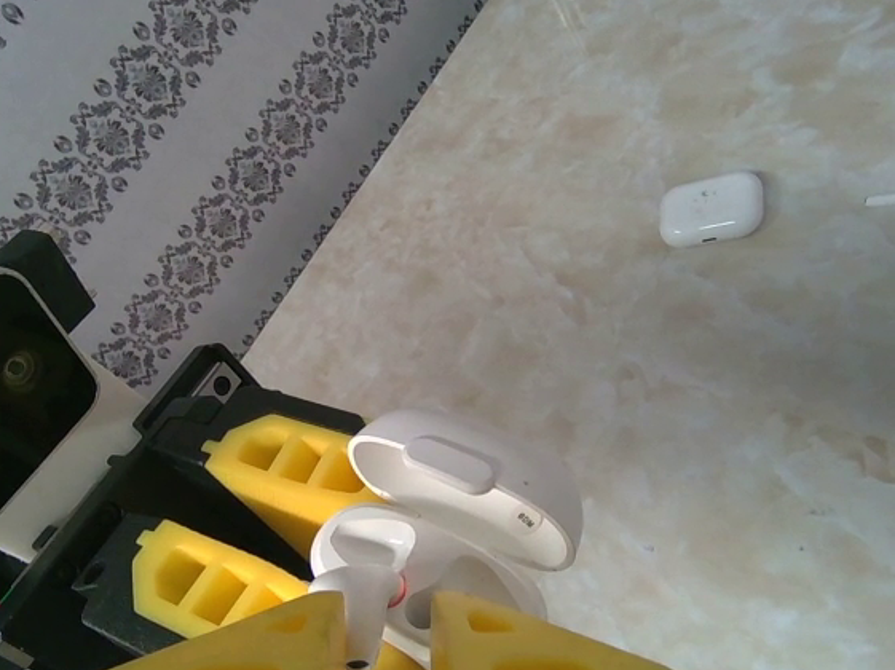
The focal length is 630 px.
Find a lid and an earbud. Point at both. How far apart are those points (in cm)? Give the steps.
Lid: pixel (485, 485), depth ≈ 10.4 cm
Earbud: pixel (372, 589), depth ≈ 10.0 cm
Offset across the image ≈ 2.5 cm
Depth offset = 10.4 - 10.0 = 0.4 cm
Total distance = sqrt(offset across the image^2 + depth offset^2) = sqrt(2.5^2 + 0.4^2) = 2.5 cm
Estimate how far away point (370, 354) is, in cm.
54.4
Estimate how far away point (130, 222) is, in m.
0.600
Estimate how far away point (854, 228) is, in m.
0.353
